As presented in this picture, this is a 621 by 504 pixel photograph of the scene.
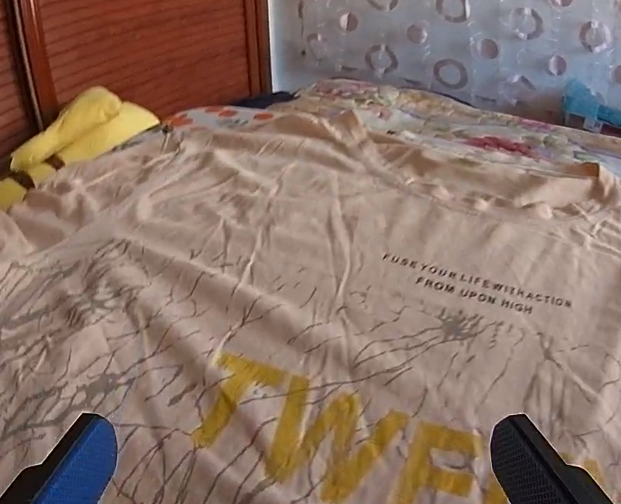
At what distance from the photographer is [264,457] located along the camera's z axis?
169 mm

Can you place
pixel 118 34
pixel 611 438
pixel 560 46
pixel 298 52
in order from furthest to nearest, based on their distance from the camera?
pixel 298 52 → pixel 560 46 → pixel 118 34 → pixel 611 438

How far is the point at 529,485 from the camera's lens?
0.274 ft

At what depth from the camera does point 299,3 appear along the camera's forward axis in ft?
6.750

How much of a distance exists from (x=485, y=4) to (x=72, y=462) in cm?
209.4

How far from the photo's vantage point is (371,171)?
361mm

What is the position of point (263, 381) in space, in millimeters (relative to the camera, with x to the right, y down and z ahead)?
(-21, 58, 201)

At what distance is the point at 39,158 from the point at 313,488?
661mm

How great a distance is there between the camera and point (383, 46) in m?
1.992

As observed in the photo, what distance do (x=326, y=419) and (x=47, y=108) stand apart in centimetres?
84.0

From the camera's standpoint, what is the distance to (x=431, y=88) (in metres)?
1.986

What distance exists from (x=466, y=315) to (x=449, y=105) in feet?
4.060

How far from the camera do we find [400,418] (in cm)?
18.4

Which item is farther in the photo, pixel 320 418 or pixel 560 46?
pixel 560 46

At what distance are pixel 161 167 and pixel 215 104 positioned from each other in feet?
2.959

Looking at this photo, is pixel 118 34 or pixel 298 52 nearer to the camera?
pixel 118 34

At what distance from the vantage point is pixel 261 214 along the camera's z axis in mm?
315

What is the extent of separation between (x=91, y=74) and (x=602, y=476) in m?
0.996

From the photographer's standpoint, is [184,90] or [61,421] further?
[184,90]

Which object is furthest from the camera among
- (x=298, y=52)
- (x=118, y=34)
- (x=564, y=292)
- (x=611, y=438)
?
(x=298, y=52)

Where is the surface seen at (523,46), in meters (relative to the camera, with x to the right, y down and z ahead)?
(0.903, -0.898, 1.682)

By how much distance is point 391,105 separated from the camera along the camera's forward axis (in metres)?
1.267

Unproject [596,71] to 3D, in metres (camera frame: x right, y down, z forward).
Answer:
(1.202, -0.791, 1.572)
